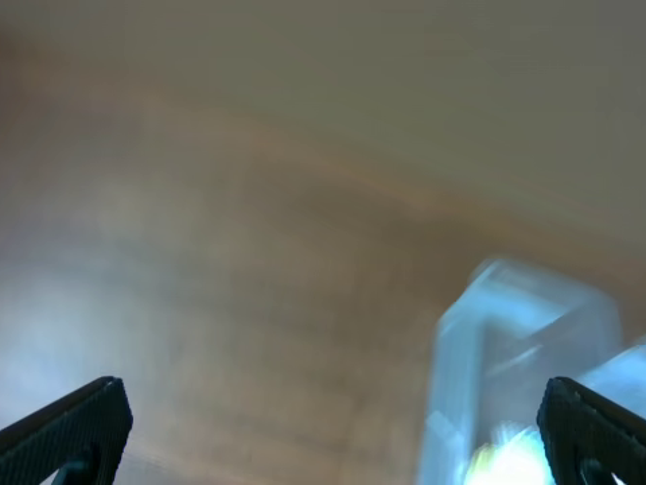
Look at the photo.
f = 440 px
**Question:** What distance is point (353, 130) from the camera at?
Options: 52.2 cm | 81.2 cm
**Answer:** 52.2 cm

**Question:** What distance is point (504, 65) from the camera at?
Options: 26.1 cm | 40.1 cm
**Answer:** 40.1 cm

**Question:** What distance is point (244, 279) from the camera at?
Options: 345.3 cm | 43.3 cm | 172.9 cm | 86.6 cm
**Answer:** 43.3 cm

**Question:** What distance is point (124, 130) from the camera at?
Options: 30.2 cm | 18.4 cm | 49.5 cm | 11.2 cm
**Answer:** 49.5 cm

